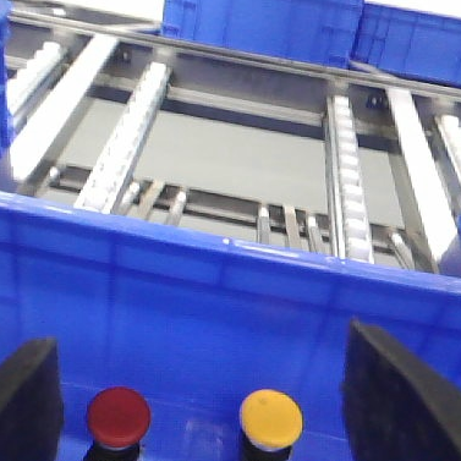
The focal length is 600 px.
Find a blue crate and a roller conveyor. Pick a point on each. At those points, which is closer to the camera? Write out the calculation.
Blue crate: at (169, 248), depth ~ 36.9 cm
Roller conveyor: at (340, 176), depth ~ 79.4 cm
Depths: 36.9 < 79.4
Closer: blue crate
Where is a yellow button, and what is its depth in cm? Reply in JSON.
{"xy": [270, 418], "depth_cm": 37.3}
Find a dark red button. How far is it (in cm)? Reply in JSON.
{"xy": [120, 417], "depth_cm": 36.3}
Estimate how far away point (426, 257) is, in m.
0.658
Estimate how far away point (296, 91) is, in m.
1.017
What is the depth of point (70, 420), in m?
0.438
